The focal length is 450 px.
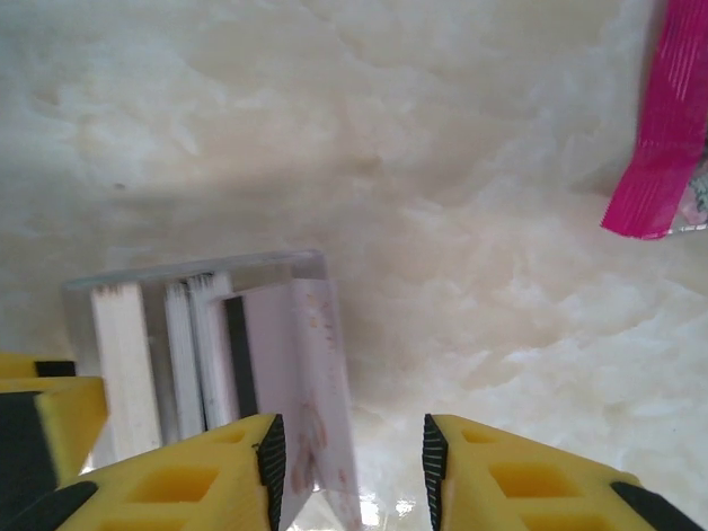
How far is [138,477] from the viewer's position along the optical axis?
6.6 cm

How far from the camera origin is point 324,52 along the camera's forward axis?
20.8 cm

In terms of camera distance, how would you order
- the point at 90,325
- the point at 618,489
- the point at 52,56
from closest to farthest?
the point at 618,489 → the point at 90,325 → the point at 52,56

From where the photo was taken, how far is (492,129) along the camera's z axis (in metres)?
0.210

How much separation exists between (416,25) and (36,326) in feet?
0.755

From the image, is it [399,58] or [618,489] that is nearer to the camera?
[618,489]

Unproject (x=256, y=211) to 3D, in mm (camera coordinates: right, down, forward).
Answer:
(-46, -26, 209)

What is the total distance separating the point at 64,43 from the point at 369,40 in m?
0.143

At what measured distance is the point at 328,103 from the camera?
0.684 feet

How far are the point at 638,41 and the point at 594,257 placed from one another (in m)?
0.105

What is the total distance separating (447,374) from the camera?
0.212 meters

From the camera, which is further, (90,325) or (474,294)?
(474,294)

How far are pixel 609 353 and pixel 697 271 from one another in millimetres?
58

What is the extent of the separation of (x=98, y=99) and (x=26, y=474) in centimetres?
16.1

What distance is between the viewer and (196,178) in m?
0.208

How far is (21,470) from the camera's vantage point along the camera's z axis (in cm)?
13.0

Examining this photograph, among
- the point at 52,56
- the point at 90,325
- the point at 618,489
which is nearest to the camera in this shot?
the point at 618,489

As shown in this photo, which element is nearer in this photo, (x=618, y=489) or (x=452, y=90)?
(x=618, y=489)

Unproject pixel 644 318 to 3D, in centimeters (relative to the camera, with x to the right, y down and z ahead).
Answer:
(14.0, 2.6, 21.3)

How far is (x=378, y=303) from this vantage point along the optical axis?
211mm

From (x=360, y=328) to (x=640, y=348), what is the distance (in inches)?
5.38

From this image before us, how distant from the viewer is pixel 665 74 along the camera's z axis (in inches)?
7.86

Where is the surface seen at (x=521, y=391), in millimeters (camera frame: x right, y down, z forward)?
(81, 61, 213)
